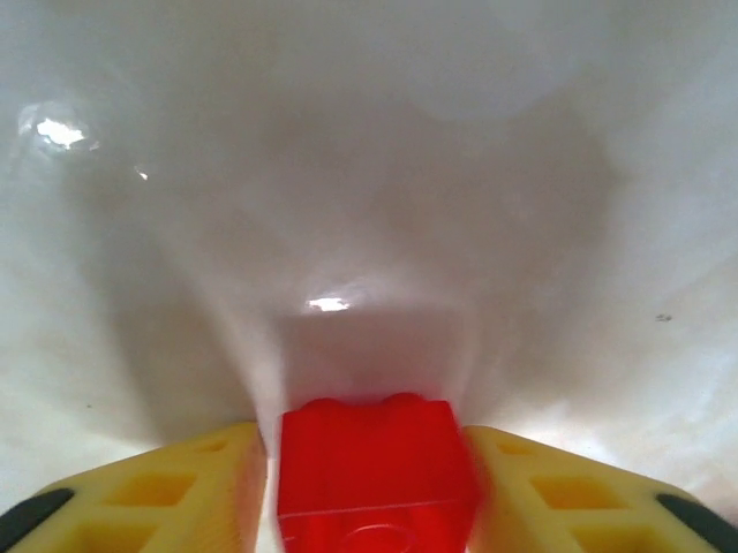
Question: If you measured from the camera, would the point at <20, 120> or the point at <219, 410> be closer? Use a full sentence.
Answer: Comparing the point at <20, 120> and the point at <219, 410>, the smaller distance from the camera belongs to the point at <20, 120>.

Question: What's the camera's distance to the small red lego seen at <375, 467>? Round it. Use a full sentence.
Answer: The estimated depth of the small red lego seen at <375, 467> from the camera is 0.07 metres.

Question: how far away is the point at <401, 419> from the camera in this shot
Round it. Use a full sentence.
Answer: Looking through the camera, the point at <401, 419> is about 0.08 metres away.

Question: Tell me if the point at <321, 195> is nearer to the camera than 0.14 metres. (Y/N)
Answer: Y.

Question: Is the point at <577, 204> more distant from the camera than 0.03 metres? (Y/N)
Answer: Y.

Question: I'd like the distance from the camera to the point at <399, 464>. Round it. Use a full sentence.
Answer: The depth at the point at <399, 464> is 0.07 metres.

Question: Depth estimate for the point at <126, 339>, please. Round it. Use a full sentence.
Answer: The range from the camera to the point at <126, 339> is 0.08 metres.

